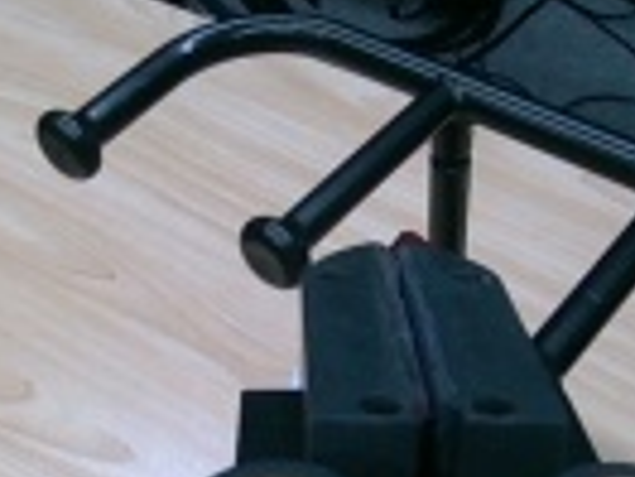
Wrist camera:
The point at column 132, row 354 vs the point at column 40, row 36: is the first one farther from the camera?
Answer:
no
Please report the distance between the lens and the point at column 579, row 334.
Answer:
13.7 cm
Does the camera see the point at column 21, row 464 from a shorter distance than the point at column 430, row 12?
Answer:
yes
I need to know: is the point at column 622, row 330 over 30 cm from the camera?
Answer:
yes
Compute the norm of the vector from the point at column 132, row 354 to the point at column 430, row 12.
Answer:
141.4 cm
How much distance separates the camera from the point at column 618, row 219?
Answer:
44.2 cm
